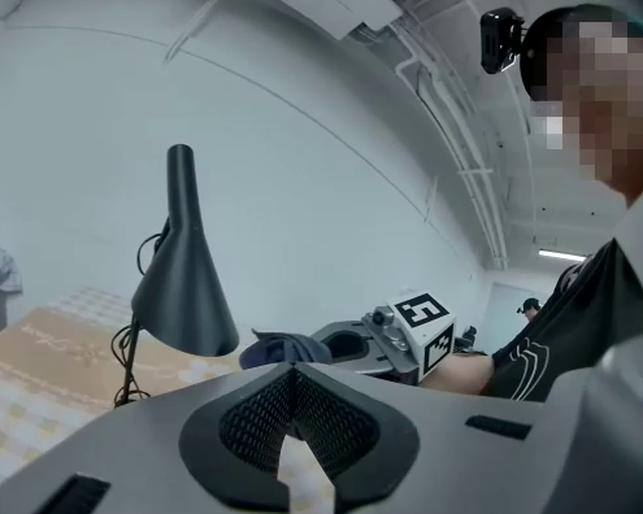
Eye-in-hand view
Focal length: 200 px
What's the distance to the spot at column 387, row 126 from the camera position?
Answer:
Around 159.4 centimetres.
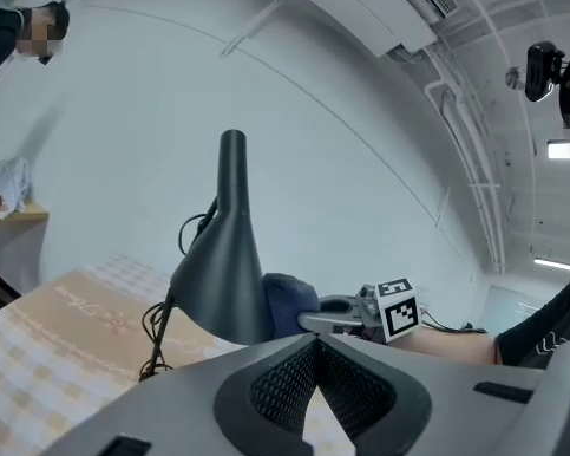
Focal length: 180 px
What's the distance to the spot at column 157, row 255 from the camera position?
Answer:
Around 87.7 centimetres.
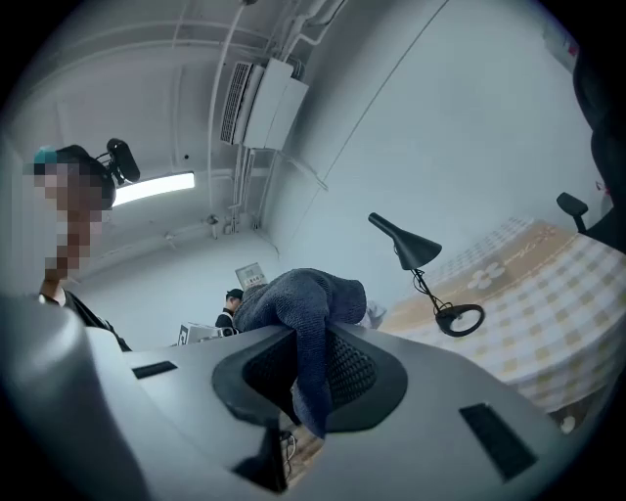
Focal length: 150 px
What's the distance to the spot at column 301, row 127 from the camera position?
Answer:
Around 157.1 centimetres.
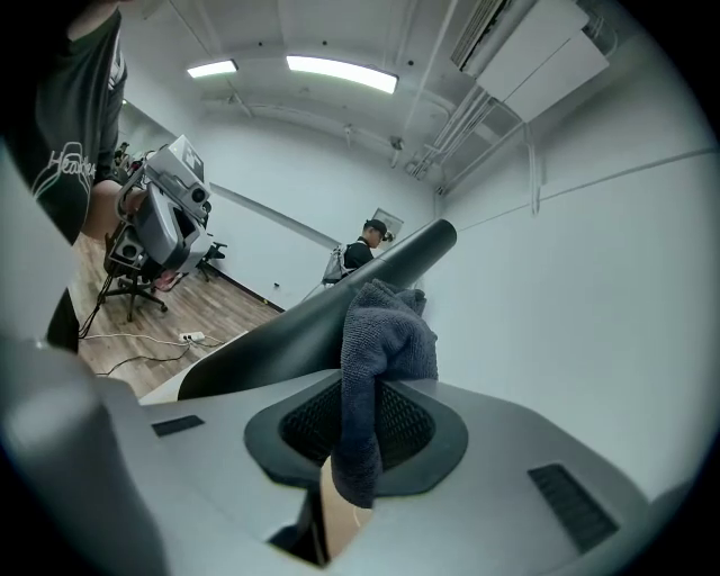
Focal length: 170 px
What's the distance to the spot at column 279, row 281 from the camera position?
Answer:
Around 268.2 centimetres.
